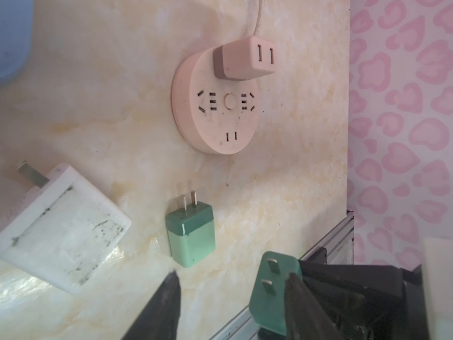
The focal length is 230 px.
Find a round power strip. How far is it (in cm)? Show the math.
Pixel: (215, 106)
Endpoints: (175, 74), (252, 136)
Apparent size = √((252 - 175)² + (136 - 74)²) = 99 px
Physical size ≈ 10.0 cm
Depth = focal length × physical size / apparent size = 230 × 10.0 / 99 = 23.2 cm
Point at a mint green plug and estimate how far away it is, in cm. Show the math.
Pixel: (189, 222)
Endpoints: (167, 232), (214, 226)
Apparent size = √((214 - 167)² + (232 - 226)²) = 47 px
Physical size ≈ 4.4 cm
Depth = focal length × physical size / apparent size = 230 × 4.4 / 47 = 21.5 cm
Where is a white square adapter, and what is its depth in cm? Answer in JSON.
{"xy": [57, 235], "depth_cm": 13.4}
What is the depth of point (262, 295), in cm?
12.7
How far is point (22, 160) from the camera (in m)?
0.145
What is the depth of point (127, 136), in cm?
19.0
